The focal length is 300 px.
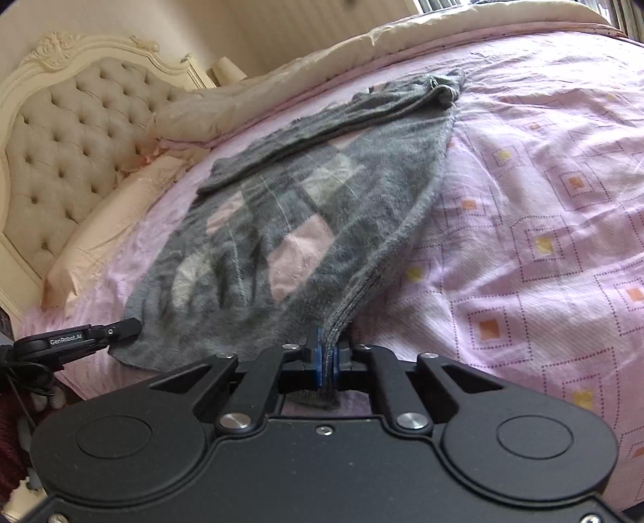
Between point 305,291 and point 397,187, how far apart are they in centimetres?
10.0

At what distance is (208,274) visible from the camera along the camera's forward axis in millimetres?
259

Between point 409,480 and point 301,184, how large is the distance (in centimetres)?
27.3

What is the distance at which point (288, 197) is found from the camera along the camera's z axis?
10.91 inches

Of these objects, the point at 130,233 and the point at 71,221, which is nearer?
the point at 130,233

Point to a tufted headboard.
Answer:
(69, 133)

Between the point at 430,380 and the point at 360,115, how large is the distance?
32.7 cm

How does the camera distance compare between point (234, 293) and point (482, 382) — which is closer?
point (482, 382)

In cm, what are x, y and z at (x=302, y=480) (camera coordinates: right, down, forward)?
(-0.4, 3.7, 4.1)

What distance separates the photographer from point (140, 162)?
3.605 ft

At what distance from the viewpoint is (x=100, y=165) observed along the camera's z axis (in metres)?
0.920

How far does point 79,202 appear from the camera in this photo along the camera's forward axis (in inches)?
32.82

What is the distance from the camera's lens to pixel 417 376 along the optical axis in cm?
8.3

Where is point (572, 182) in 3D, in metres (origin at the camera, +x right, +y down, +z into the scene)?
(0.150, -0.049, 0.132)

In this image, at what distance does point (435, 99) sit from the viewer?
0.281 meters

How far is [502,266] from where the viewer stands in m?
0.132

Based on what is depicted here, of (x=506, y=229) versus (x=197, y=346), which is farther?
(x=197, y=346)

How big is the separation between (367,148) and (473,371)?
24.7 centimetres
